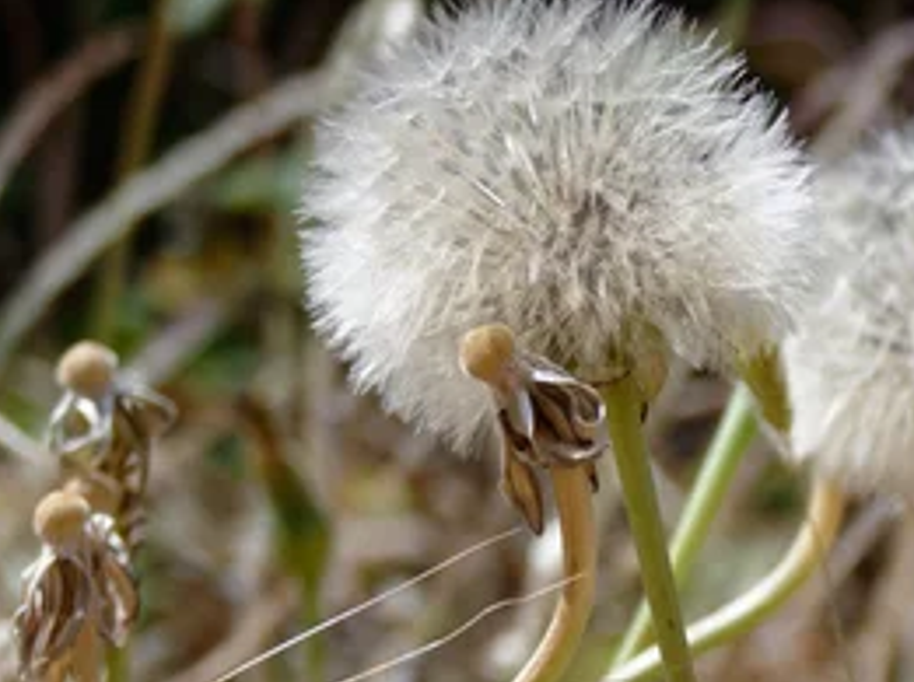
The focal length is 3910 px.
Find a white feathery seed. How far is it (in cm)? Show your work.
Location: (551, 197)
Edge pixels: (302, 243), (803, 155)
Size in the image = √((803 - 302)² + (243 - 155)²) = 509 px
Real size ≈ 4.4 cm
Depth = focal length · real size / size in the image = 3910 · 4.4 / 509 = 33.8 cm
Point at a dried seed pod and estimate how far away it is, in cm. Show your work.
Location: (534, 414)
Edge pixels: (492, 323), (541, 533)
Size in the image = √((541 - 492)² + (533 - 323)²) = 216 px
Real size ≈ 1.7 cm
Depth = focal length · real size / size in the image = 3910 · 1.7 / 216 = 30.8 cm
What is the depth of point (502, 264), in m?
0.34
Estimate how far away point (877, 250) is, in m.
0.41
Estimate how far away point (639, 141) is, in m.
0.34
